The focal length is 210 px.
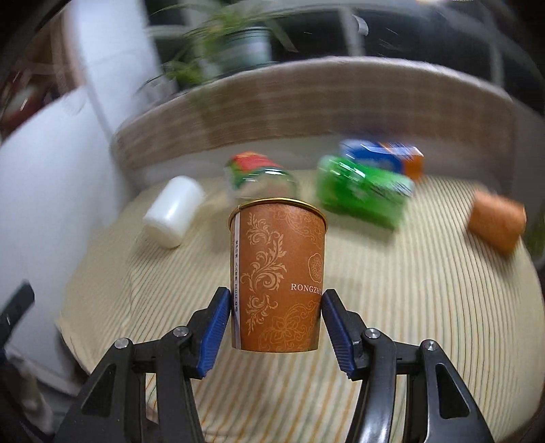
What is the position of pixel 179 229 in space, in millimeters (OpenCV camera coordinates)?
(-137, -10, 280)

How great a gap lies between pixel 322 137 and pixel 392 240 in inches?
8.55

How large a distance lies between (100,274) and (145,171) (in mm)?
322

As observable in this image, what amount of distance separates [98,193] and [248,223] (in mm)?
577

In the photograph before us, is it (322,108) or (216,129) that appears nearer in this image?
(322,108)

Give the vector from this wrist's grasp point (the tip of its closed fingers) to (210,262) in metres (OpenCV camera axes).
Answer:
(-0.087, -0.001, 0.143)

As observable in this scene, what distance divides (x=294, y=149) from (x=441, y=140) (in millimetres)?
288

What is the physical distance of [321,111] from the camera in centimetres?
29.8

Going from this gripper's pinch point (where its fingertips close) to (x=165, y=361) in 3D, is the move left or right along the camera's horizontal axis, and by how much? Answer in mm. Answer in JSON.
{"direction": "left", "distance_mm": 40}

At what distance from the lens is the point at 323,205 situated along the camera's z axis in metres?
0.301

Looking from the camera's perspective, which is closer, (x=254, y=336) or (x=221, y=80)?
(x=254, y=336)

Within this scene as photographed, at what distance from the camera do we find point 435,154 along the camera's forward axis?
0.282m

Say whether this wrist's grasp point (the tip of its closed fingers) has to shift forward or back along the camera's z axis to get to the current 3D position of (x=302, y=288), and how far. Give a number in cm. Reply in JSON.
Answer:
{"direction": "back", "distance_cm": 2.3}

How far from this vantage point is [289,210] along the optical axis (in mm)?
114

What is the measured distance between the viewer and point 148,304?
242 mm

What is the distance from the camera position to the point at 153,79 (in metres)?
0.483

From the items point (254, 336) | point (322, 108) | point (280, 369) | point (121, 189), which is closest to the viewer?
point (254, 336)

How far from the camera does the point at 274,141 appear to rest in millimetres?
365

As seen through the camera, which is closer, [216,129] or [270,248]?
[270,248]

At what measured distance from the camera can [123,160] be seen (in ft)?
1.534

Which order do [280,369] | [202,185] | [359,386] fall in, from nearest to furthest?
[359,386], [280,369], [202,185]

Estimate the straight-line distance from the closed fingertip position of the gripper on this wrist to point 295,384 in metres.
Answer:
0.099

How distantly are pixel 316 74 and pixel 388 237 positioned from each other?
0.878 feet

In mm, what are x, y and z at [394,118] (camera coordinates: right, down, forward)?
(202, -197, 268)

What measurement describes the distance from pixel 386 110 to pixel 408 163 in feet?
0.333

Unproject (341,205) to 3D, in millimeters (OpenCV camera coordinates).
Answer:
(87, -39, 257)

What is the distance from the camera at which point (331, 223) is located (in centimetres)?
27.4
